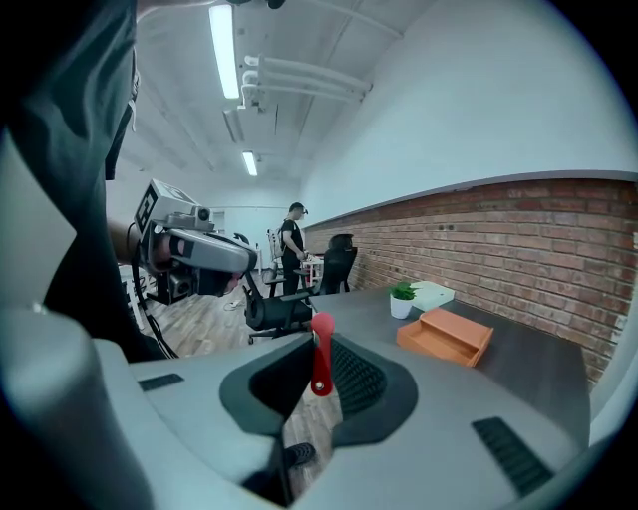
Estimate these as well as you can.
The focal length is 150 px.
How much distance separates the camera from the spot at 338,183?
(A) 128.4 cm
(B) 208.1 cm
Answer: (B) 208.1 cm
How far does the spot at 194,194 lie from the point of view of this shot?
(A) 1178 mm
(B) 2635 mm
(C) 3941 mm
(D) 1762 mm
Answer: (C) 3941 mm
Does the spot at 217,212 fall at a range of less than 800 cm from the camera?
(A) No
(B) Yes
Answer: (B) Yes
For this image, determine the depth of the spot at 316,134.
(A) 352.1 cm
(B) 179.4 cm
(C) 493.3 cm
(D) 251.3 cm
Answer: (D) 251.3 cm
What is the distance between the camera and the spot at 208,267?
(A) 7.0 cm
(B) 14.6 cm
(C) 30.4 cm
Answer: (B) 14.6 cm
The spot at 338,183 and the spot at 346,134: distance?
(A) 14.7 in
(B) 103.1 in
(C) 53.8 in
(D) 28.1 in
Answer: (D) 28.1 in
